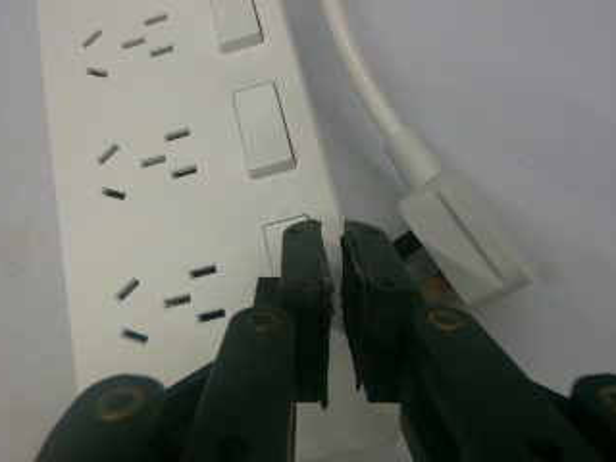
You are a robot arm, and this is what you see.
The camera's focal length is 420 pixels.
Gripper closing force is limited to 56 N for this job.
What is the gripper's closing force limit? 56 N
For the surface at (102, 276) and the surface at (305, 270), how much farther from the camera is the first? 1.7 inches, approximately.
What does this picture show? A black gripper is held over a white power strip, with a white plug and its cable lying beside it on a pale surface.
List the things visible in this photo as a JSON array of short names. ["power strip", "rocker switches", "plug", "cable", "black gripper", "pale surface"]
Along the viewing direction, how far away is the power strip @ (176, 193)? Its depth is about 4.9 inches.
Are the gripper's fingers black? Yes, the gripper's fingers are black.
